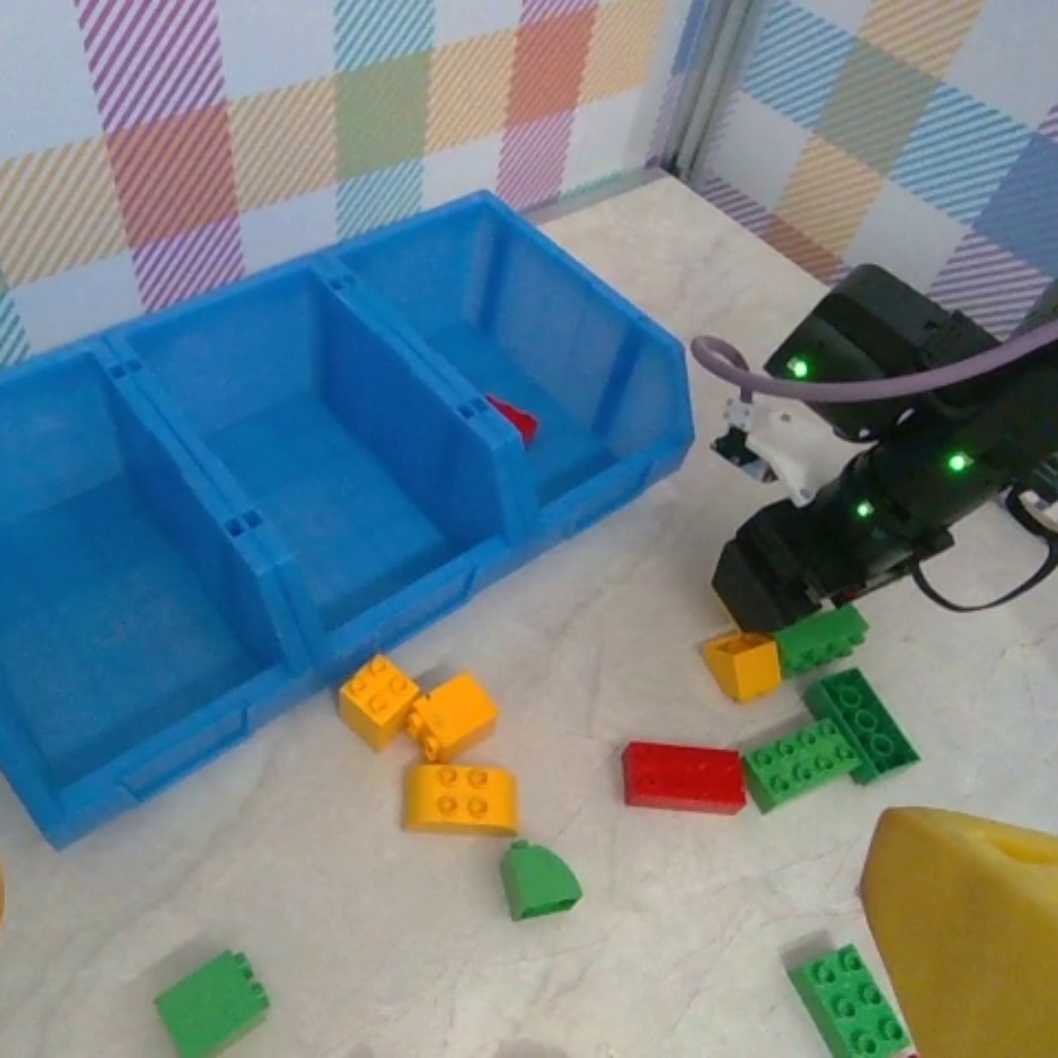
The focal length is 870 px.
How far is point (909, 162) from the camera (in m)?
0.759
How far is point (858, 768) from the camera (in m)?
0.501
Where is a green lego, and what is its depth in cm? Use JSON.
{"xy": [854, 1015], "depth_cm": 42.1}
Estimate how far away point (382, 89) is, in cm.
65.8
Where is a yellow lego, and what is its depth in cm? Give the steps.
Location: (450, 799)
Edge pixels: (406, 800), (514, 800)
Apparent span = 514 − 406 = 108 px
Physical span ≈ 5.8 cm
Distance from the camera = focal length × physical span / apparent span = 870 × 5.8 / 108 = 46.7 cm
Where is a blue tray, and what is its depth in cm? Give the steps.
Location: (162, 527)
Edge pixels: (194, 300), (386, 647)
Apparent span = √((386 − 194)² + (647 − 300)²) = 397 px
Physical span ≈ 24.7 cm
Distance from the camera = focal length × physical span / apparent span = 870 × 24.7 / 397 = 54.1 cm
